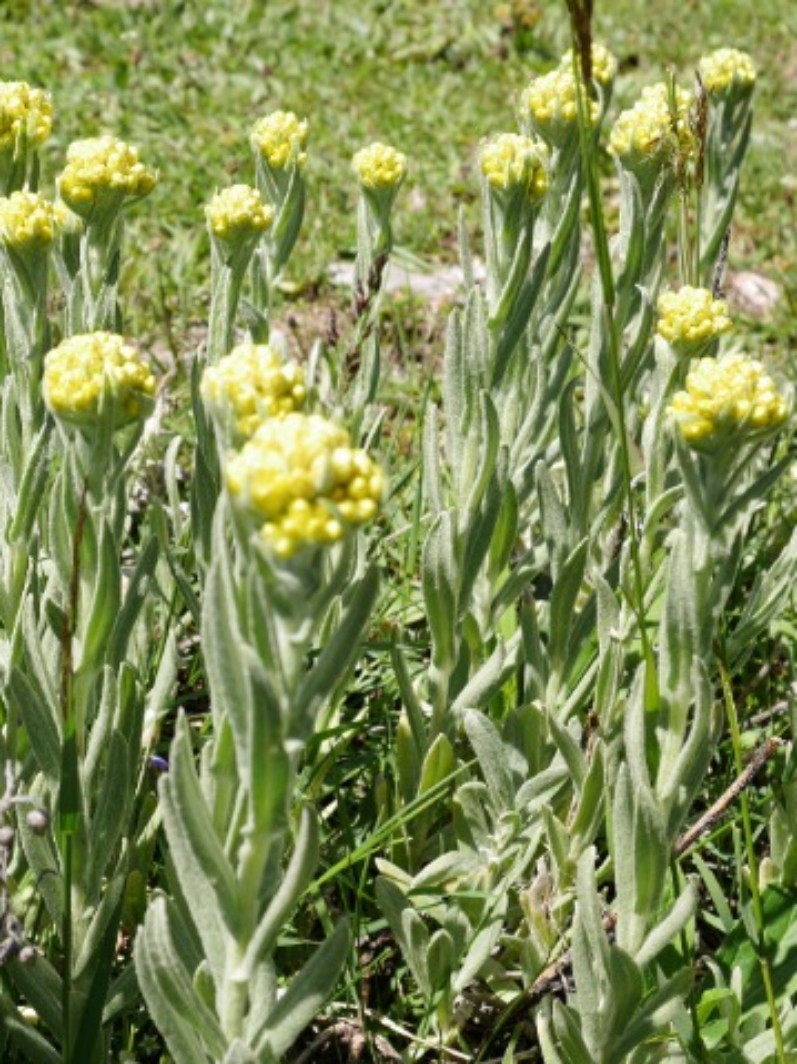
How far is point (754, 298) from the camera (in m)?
1.527
